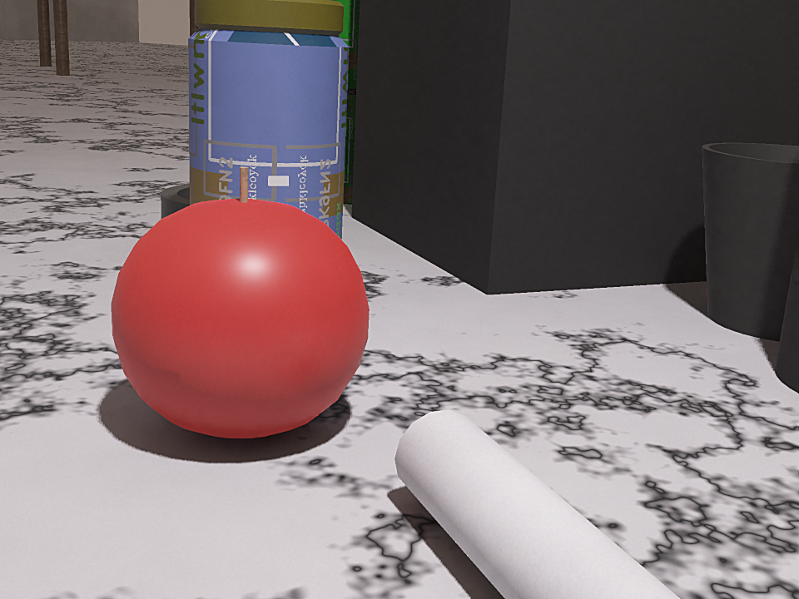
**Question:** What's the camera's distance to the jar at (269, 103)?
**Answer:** Its depth is about 40.8 cm.

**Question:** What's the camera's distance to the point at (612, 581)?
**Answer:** Its depth is about 17.5 cm.

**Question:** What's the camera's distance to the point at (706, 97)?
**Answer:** Its depth is about 48.2 cm.

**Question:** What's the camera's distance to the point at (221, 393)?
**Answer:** Its depth is about 25.5 cm.

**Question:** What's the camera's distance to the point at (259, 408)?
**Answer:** Its depth is about 25.9 cm.

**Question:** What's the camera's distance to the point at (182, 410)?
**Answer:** Its depth is about 26.2 cm.

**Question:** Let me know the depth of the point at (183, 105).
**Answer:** Somewhere near 145.3 cm.

